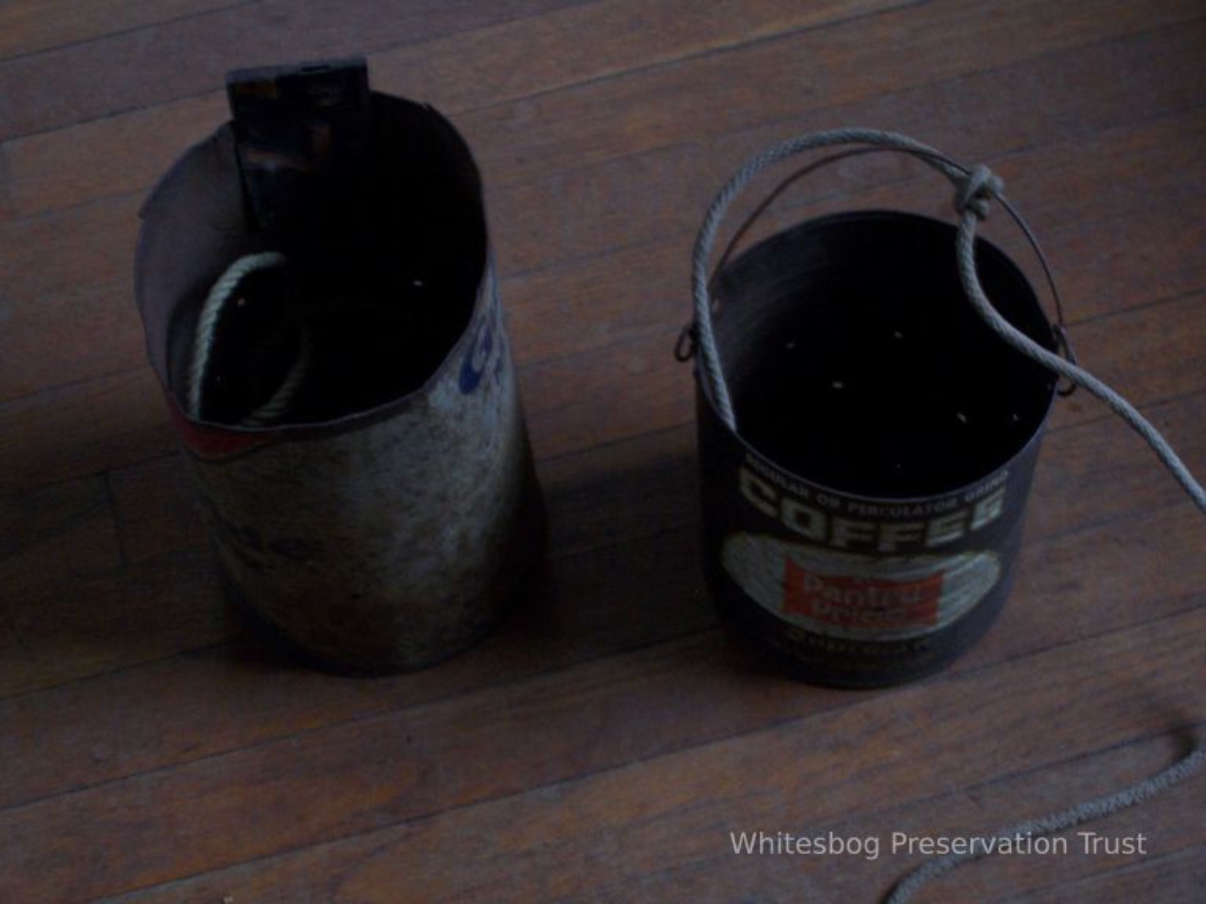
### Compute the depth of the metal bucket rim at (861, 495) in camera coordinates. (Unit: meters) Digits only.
1.010

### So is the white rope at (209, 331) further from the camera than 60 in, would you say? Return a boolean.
False

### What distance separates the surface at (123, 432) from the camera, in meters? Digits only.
1.107

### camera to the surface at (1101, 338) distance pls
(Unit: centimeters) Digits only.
109.3

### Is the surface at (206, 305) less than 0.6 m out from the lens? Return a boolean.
False

